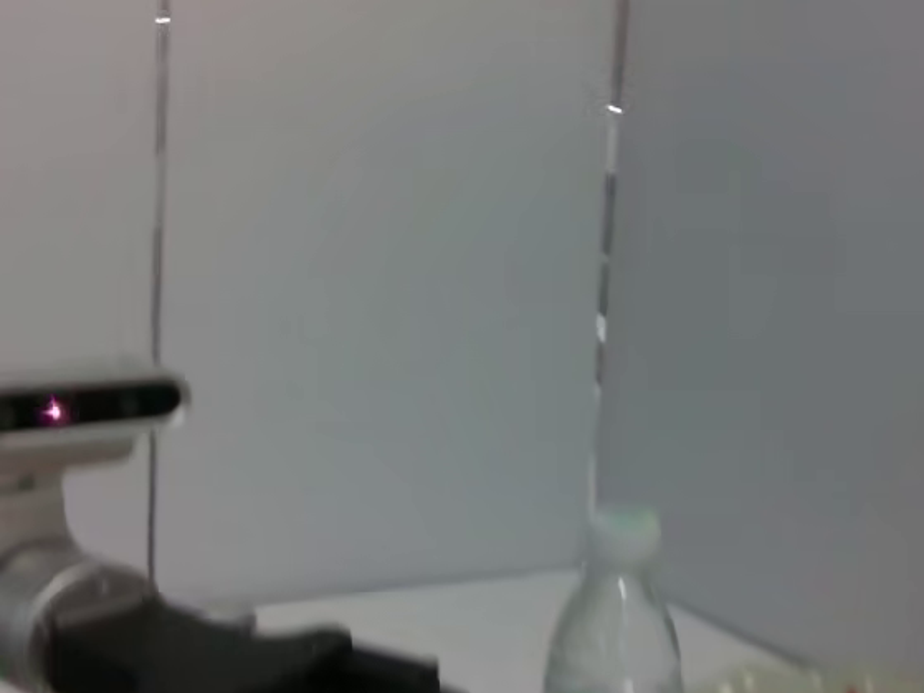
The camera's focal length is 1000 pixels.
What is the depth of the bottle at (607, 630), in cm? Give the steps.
True span ≈ 4.9 cm
Edges: (556, 630), (673, 630)
Span in the image = 673 - 556 = 117 px
Distance from the camera = focal length * true span / span in the image = 1000 * 4.9 / 117 = 41.9 cm
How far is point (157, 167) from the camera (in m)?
0.759
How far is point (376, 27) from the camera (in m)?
0.816
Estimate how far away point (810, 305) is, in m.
0.710
